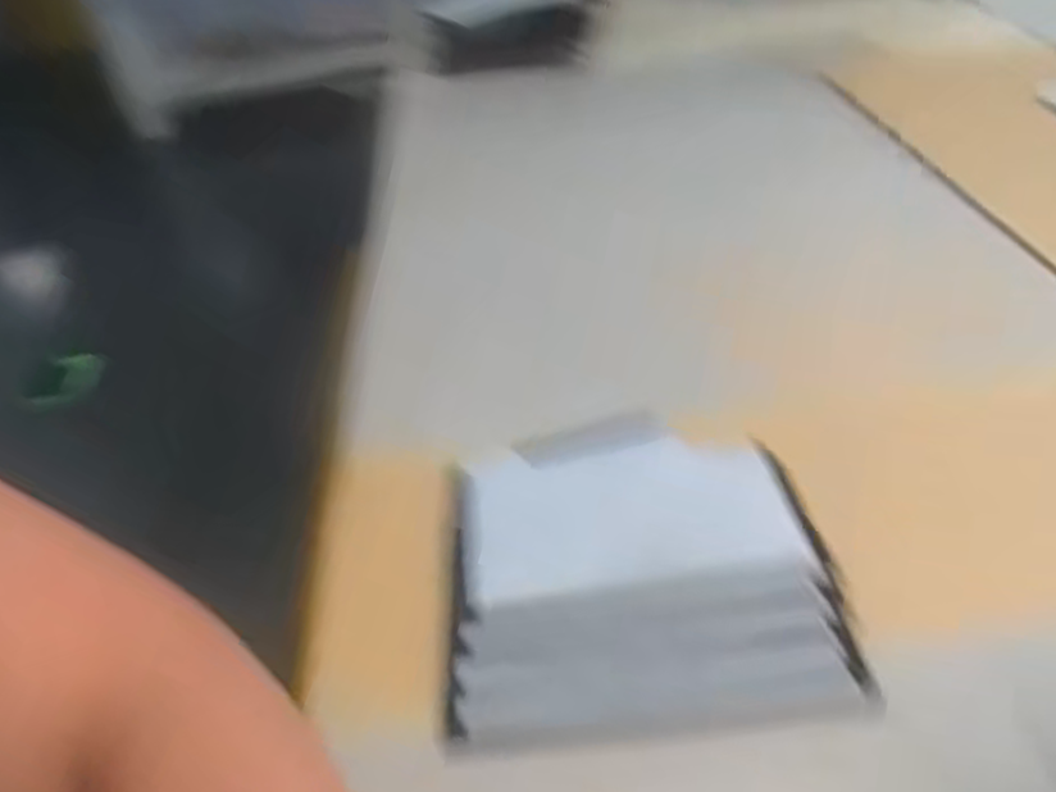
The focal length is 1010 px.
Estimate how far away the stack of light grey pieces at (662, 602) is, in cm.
47.7
